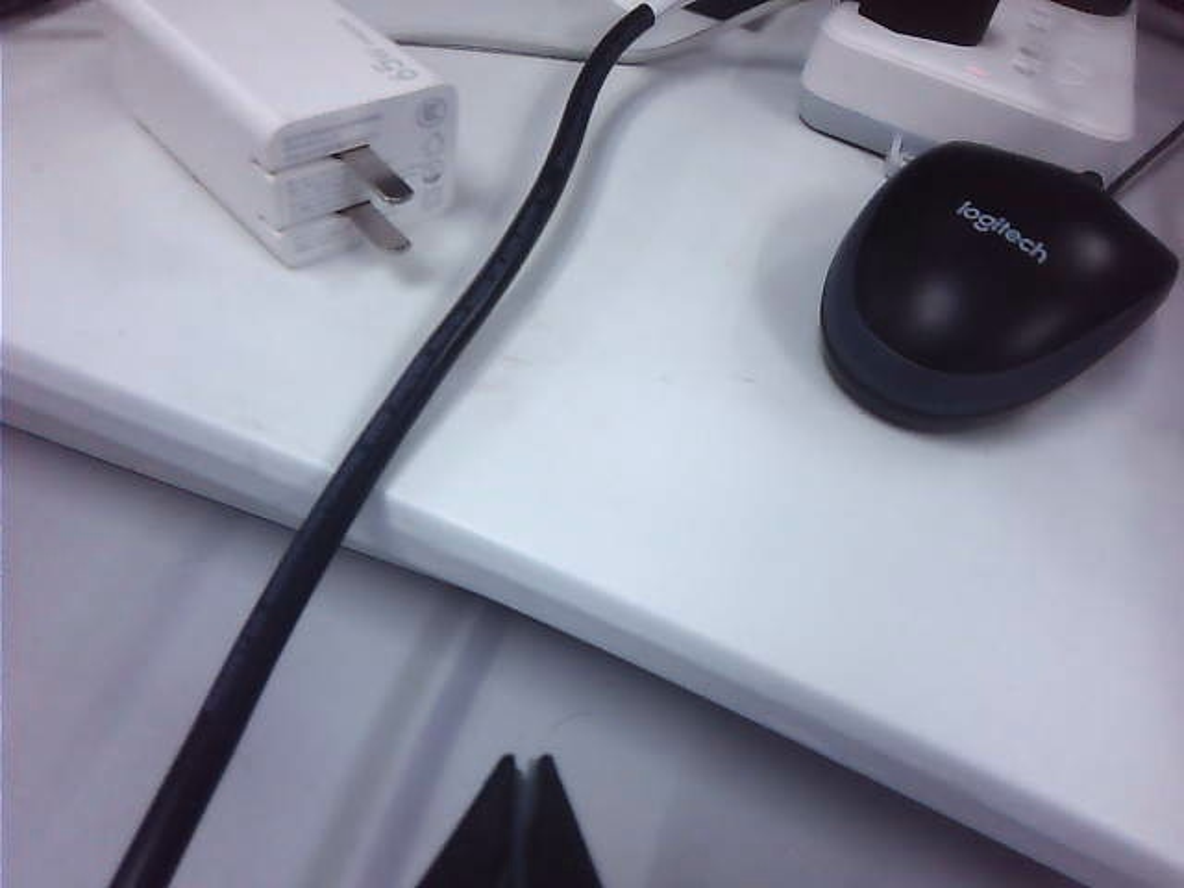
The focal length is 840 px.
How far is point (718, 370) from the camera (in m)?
0.177
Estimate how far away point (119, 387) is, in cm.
14.8
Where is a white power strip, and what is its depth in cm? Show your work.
Position in the image: (962, 76)
Opposite edges: (801, 89), (1134, 89)
Apparent size = 1134 - 801 = 333 px
Actual size ≈ 10.0 cm
Distance from the camera = focal length * actual size / apparent size = 840 * 10.0 / 333 = 25.2 cm
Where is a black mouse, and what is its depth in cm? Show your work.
Position in the image: (990, 278)
Opposite edges: (878, 193), (1068, 382)
Apparent size = sqrt((1068 - 878)^2 + (382 - 193)^2) = 268 px
Actual size ≈ 5.6 cm
Distance from the camera = focal length * actual size / apparent size = 840 * 5.6 / 268 = 17.6 cm
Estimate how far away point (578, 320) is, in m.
0.180
